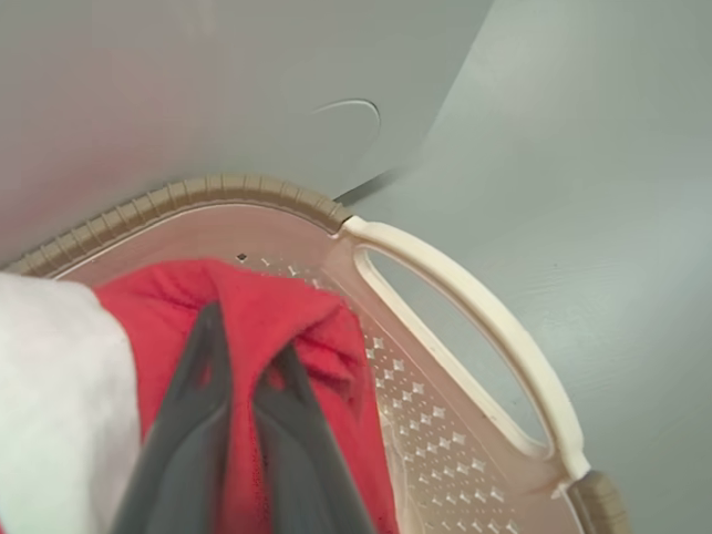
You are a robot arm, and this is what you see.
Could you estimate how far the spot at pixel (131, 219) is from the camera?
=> Roughly 147 mm
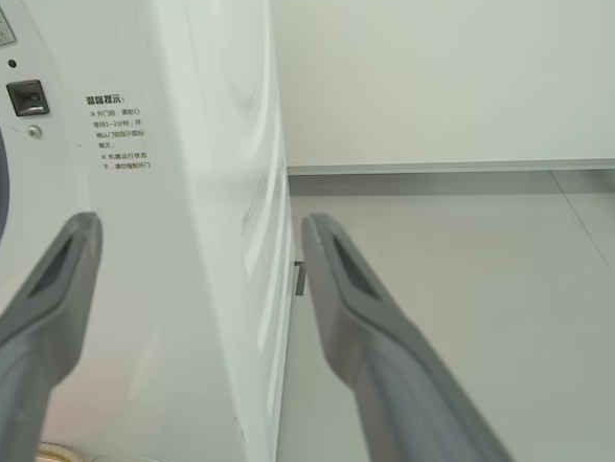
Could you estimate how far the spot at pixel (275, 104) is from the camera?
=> Roughly 581 mm
